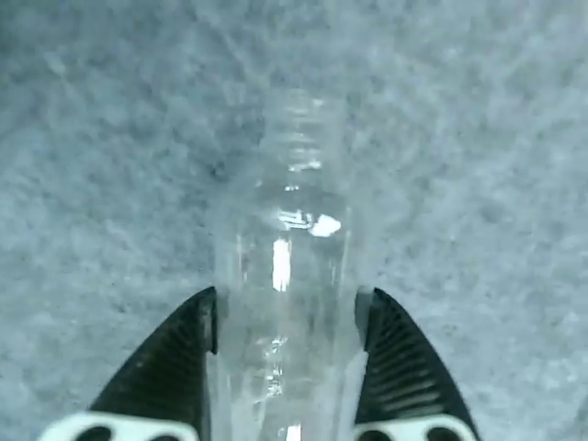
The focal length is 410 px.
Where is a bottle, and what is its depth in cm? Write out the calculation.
Location: (287, 230)
Edges: (215, 265), (350, 264)
Size in the image = sqrt((350 - 215)^2 + (265 - 264)^2) = 135 px
Physical size: about 4.1 cm
Depth = focal length * physical size / size in the image = 410 * 4.1 / 135 = 12.5 cm
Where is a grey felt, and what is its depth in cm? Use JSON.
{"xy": [131, 101], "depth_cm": 10.9}
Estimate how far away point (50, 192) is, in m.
0.119
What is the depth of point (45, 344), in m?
0.140
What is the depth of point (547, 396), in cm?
14.7
